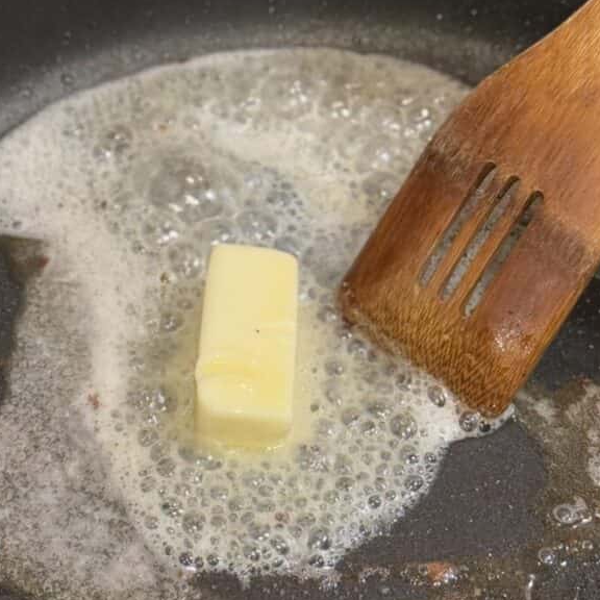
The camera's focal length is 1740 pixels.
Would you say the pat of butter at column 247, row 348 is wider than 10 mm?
yes
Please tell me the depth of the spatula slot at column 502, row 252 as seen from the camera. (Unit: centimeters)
55.1 cm.
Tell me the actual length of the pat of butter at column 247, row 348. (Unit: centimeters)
I'd put the pat of butter at column 247, row 348 at 5.9 cm.
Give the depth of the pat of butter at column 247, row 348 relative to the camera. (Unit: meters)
The depth is 0.515 m.
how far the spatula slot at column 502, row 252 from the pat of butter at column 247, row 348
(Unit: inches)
Roughly 3.6 in in a straight line.
